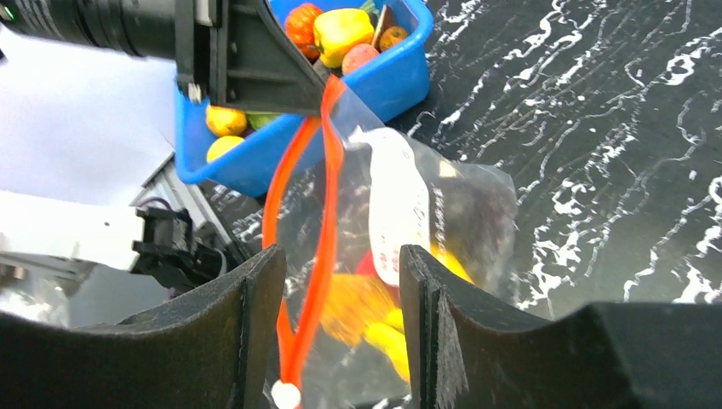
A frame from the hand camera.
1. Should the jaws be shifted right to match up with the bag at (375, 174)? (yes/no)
Yes.
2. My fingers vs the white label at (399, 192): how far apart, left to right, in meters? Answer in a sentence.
The sideways correction needed to align the end effector with the white label at (399, 192) is 0.03 m to the right.
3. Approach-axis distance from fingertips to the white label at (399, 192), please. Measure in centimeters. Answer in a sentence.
The axial distance from the jaws to the white label at (399, 192) is 7 cm.
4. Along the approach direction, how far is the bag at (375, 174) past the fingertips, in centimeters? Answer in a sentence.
Looking down the gripper's axis, the fingertips are behind the bag at (375, 174) by 8 cm.
